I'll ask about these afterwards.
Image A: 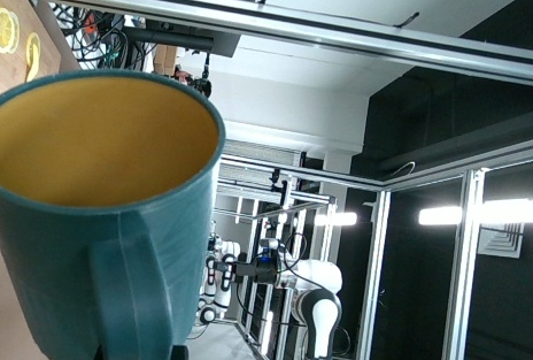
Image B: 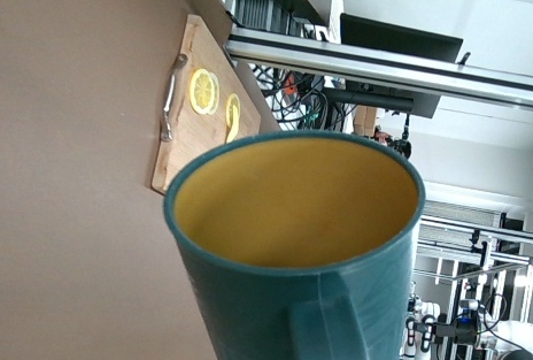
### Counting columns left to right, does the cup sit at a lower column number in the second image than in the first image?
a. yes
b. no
b. no

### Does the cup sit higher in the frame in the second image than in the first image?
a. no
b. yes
a. no

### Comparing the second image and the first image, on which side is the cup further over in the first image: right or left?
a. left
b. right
a. left

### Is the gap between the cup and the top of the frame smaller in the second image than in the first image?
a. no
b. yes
a. no

